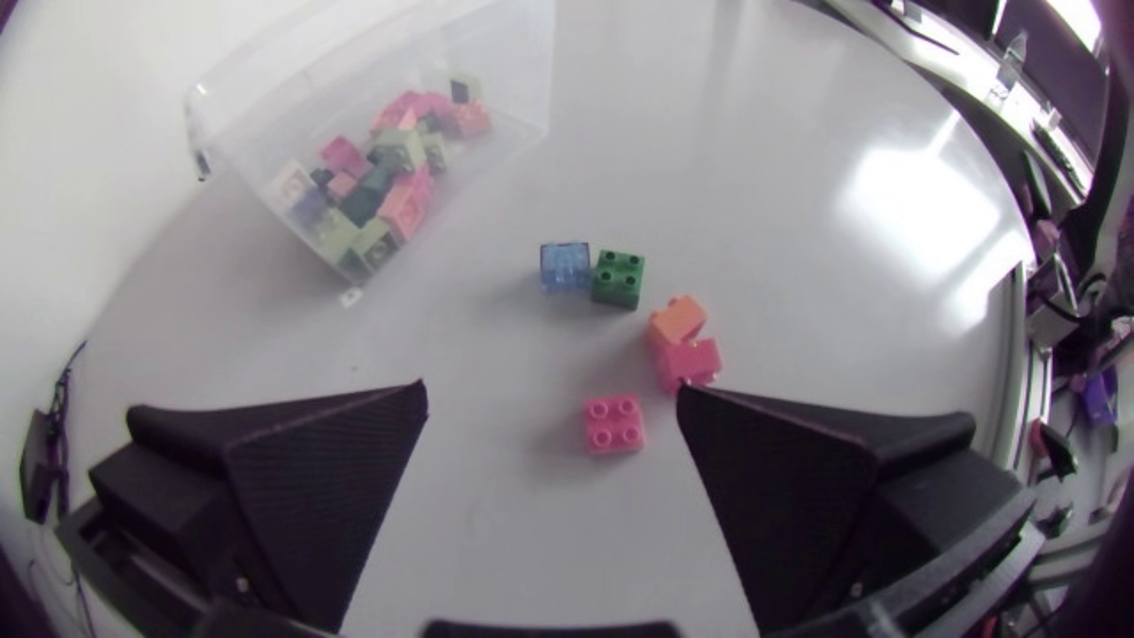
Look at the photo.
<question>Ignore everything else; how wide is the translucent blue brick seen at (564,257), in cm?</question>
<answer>3.1 cm</answer>
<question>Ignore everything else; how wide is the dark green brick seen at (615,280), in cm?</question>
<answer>3.2 cm</answer>
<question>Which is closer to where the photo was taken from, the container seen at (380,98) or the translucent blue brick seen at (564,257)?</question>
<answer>the container</answer>
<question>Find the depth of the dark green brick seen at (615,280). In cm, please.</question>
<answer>25.7 cm</answer>
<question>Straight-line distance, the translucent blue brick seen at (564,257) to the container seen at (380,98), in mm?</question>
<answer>151 mm</answer>
